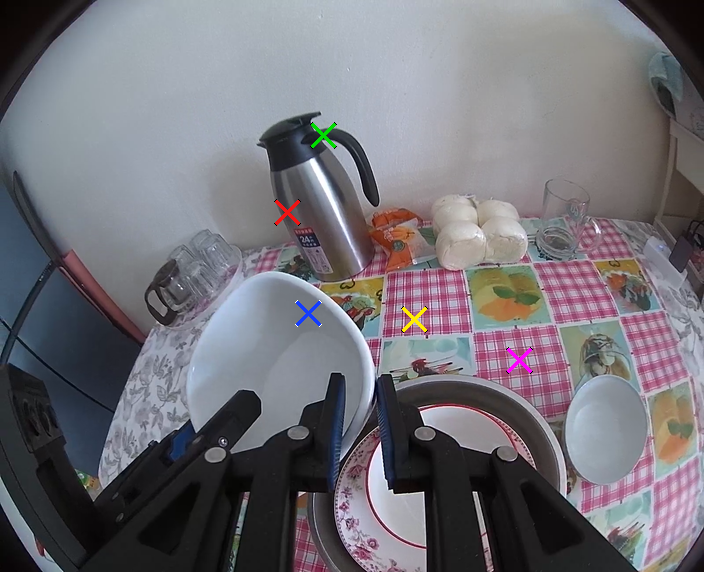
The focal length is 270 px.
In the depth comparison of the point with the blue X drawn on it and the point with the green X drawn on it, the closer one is the point with the blue X drawn on it.
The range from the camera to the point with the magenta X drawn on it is 28.4 centimeters.
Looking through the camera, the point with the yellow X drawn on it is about 36.9 centimeters away.
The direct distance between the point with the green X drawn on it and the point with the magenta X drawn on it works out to 38.2 centimeters.
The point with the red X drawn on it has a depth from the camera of 38.2 centimeters.
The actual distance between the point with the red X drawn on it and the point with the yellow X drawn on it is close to 24.7 centimeters.
